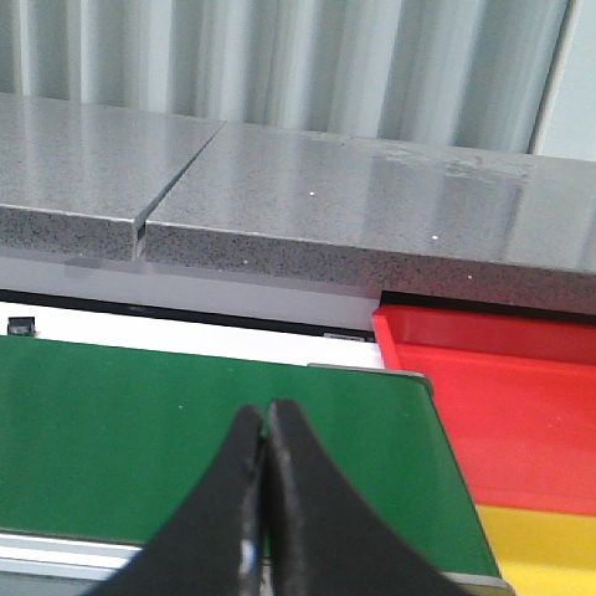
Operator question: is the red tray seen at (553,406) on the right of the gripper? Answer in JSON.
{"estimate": true}
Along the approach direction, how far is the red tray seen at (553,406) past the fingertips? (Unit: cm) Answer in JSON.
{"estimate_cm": 33.1}
